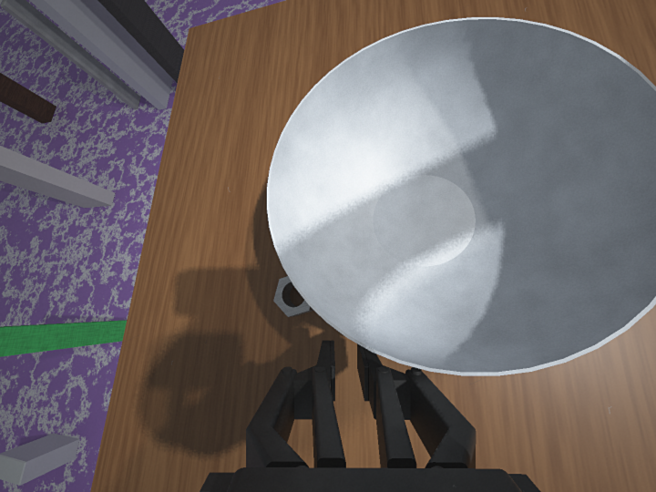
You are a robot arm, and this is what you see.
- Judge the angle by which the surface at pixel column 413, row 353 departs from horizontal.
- Approx. 80°
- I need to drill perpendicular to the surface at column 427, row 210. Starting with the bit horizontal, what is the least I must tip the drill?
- Approx. 90°
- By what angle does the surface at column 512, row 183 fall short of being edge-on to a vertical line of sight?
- Approx. 53°
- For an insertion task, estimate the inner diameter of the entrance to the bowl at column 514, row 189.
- Approx. 197 mm
